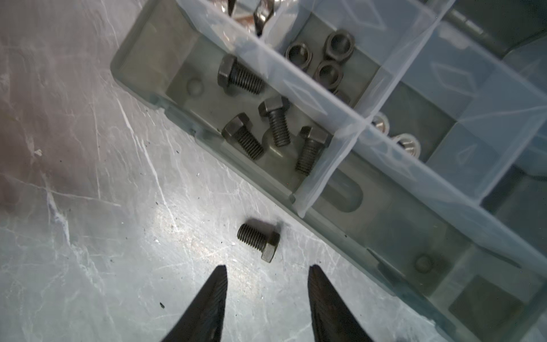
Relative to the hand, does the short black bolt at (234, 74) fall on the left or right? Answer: Left!
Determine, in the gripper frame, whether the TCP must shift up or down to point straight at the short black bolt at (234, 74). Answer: Up.
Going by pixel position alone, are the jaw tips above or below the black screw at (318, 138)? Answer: Below.
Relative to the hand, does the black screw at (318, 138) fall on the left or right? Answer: Right!
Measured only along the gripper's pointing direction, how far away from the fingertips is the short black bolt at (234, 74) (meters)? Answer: About 0.100 m.
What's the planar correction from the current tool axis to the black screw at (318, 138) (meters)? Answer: Right 0.039 m, then up 0.041 m.
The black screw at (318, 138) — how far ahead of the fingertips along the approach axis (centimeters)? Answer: Approx. 7.2 cm.
